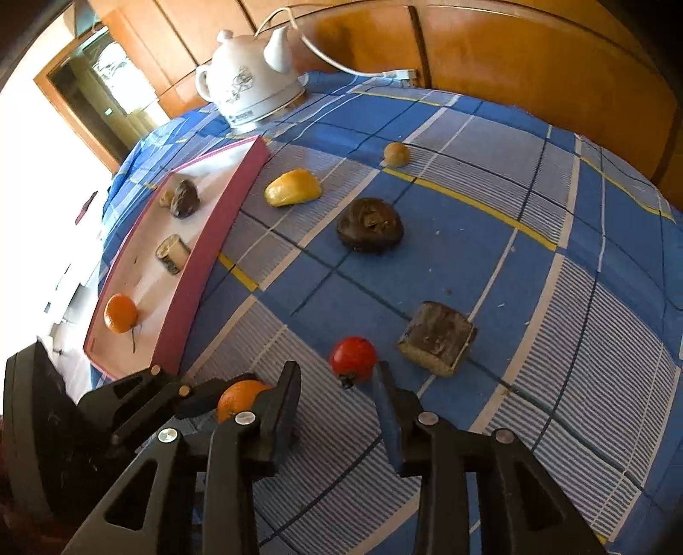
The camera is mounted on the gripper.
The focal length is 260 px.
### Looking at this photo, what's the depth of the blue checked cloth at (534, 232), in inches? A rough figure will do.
6 in

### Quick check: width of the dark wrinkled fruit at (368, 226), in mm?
45 mm

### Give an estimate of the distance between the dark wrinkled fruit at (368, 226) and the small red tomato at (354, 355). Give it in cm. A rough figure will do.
8 cm

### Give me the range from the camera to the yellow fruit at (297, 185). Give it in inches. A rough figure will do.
8 in

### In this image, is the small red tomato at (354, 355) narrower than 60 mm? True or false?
True

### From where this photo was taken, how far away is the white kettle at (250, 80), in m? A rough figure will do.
0.27 m

